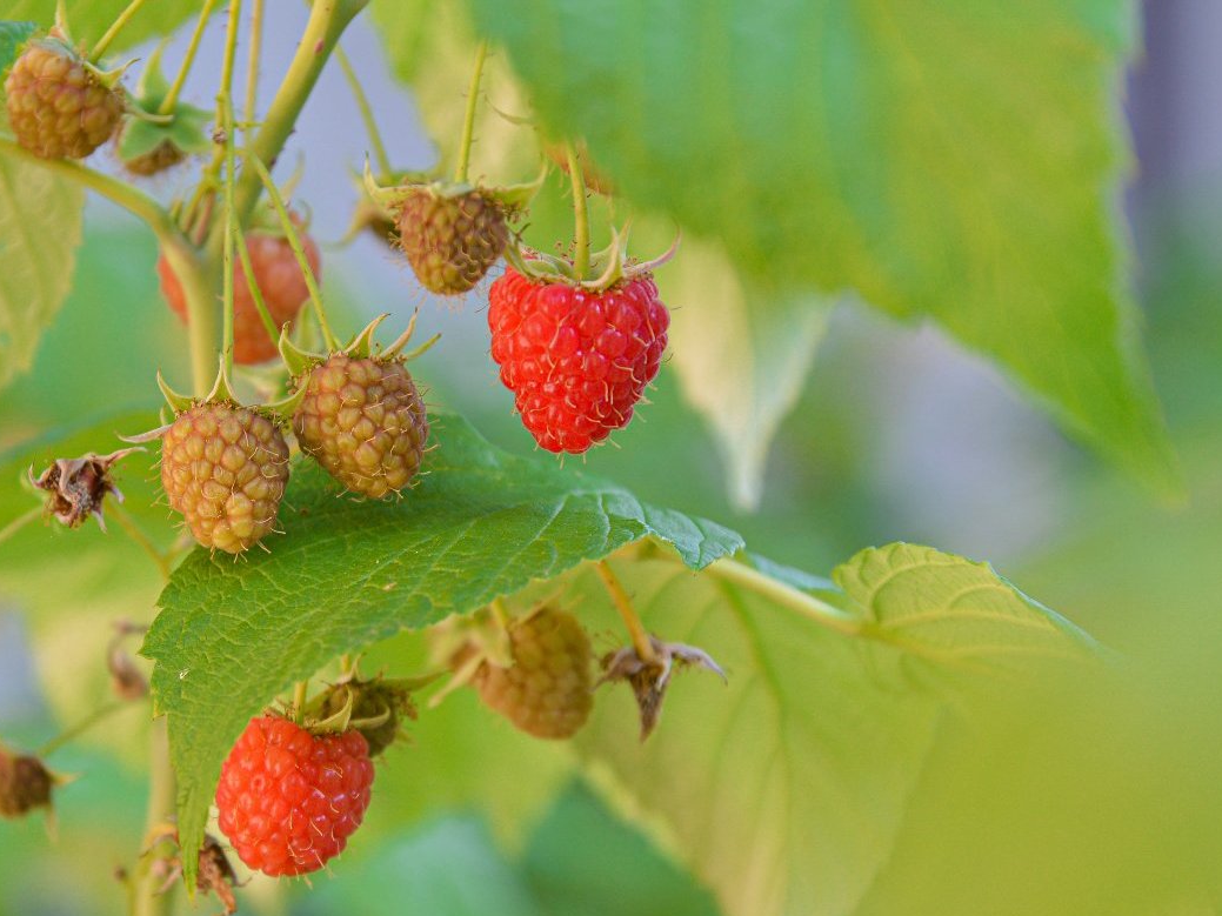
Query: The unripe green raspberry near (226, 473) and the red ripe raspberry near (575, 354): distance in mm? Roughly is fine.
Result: 42 millimetres
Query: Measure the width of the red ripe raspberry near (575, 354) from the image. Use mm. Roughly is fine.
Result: 19 millimetres
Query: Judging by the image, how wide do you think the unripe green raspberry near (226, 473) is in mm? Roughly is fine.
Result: 13 millimetres
